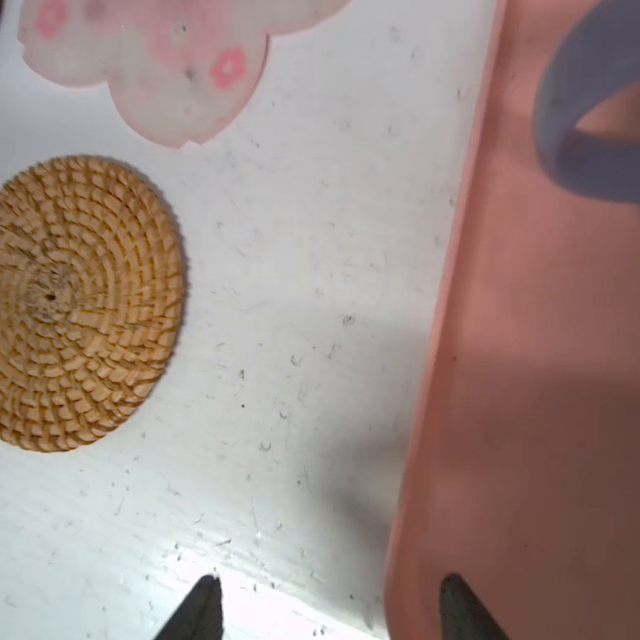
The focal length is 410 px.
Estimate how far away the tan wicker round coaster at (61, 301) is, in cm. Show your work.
Real size ≈ 10.6 cm
Edge pixels: (8, 442), (119, 165)
Size in pixels = √((119 - 8)² + (442 - 165)²) = 298 px
Depth = focal length × real size / size in pixels = 410 × 10.6 / 298 = 14.6 cm
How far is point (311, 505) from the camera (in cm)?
13.4
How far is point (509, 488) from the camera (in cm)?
12.1
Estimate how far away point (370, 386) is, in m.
0.134
